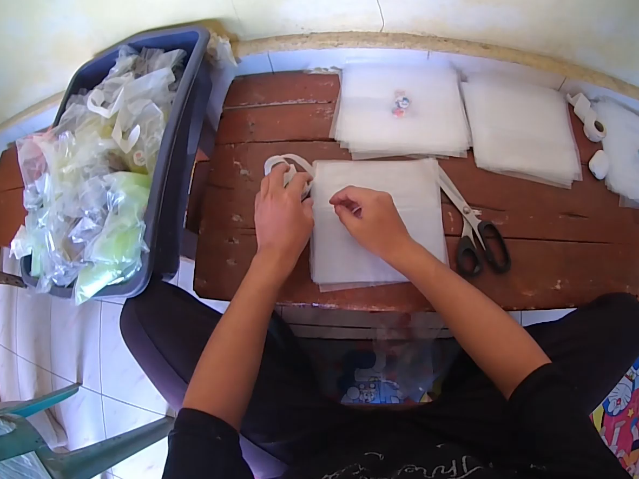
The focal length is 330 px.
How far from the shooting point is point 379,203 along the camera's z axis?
423 mm

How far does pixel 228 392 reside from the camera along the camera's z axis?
1.072 ft

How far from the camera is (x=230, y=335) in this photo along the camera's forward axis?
35.8 centimetres

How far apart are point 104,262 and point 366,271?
1.222 feet

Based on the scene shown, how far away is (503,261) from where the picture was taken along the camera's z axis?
0.454 meters

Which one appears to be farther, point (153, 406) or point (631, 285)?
point (153, 406)

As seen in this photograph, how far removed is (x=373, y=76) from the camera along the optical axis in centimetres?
54.7

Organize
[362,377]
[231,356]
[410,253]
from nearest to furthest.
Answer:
[231,356], [410,253], [362,377]

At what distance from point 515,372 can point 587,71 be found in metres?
0.625

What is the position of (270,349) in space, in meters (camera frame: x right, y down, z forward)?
(-0.106, 0.230, 0.668)

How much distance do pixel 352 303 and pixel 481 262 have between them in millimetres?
209

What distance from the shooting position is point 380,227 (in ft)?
1.367

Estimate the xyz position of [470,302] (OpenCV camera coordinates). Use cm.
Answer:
(17.8, 7.5, 36.0)

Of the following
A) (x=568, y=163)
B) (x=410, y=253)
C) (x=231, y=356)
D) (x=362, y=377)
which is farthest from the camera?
(x=362, y=377)

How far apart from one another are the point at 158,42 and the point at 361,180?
1.560 feet

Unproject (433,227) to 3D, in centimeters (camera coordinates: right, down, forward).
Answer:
(17.5, -1.9, 49.2)

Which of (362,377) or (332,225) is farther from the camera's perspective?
(362,377)

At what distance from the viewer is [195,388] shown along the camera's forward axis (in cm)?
33.1

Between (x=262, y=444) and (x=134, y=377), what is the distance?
0.636 meters

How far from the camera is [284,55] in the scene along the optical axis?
1.859 feet

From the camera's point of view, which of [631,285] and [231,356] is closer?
[231,356]

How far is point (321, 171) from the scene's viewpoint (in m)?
0.539

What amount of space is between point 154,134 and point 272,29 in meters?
0.311
